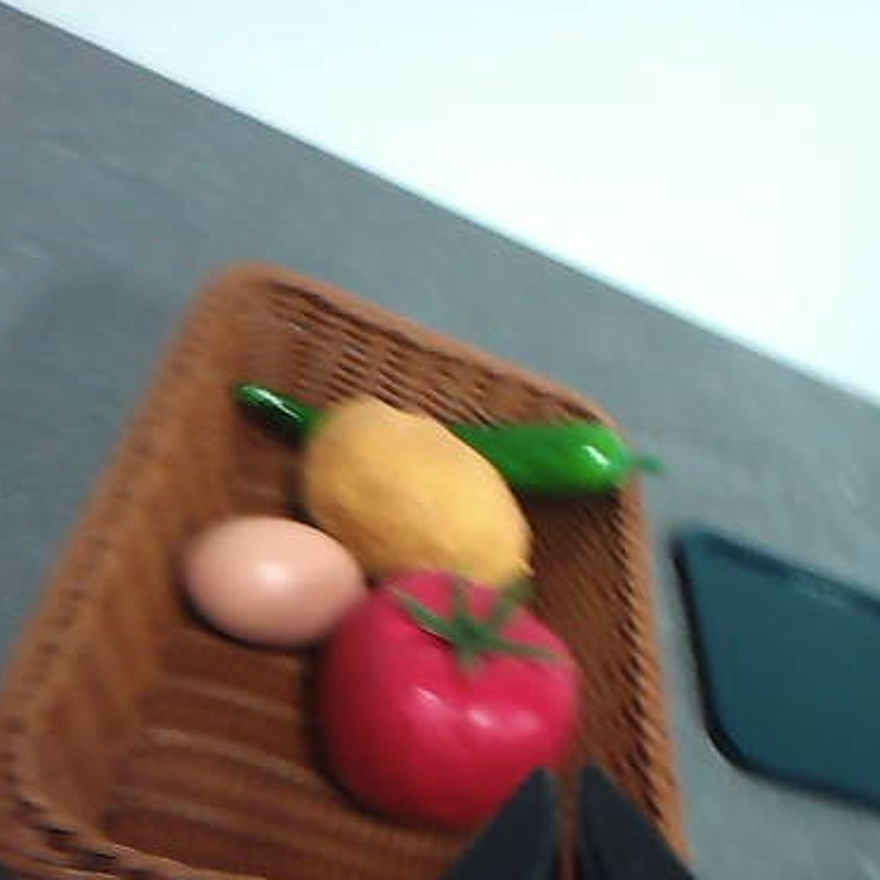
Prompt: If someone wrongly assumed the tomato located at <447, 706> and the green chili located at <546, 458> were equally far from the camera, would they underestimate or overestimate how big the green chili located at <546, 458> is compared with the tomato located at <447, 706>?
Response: Underestimate.

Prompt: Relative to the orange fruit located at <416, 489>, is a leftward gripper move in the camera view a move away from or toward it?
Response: Toward.

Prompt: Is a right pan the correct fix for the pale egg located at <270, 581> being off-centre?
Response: No.

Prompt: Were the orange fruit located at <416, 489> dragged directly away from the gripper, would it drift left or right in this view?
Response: Left.

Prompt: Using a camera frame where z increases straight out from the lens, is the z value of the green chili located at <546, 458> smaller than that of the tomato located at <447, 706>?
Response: No.

